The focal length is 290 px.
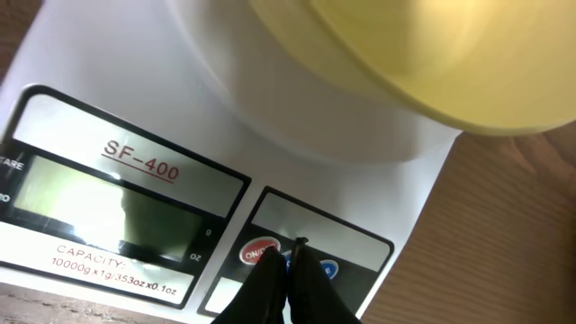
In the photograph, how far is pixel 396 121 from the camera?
104 mm

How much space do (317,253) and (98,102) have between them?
9.2 cm

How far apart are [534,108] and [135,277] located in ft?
0.404

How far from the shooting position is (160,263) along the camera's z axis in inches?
3.96

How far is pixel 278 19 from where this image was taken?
8.2 centimetres

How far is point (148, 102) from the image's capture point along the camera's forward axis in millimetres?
87

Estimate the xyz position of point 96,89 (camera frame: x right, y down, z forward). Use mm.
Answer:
(-55, -21, 83)

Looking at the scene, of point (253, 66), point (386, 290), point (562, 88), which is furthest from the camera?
point (386, 290)

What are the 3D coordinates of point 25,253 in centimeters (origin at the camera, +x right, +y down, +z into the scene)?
(-8.0, 2.8, 8.7)

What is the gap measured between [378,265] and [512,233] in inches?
4.89

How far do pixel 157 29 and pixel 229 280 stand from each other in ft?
0.290

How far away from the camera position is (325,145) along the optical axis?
4.02 inches

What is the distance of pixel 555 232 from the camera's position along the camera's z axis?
208 millimetres

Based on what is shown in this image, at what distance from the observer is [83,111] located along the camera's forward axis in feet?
0.271

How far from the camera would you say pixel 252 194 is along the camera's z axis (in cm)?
10.4

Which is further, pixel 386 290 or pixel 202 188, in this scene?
pixel 386 290

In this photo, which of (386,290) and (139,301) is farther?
(386,290)
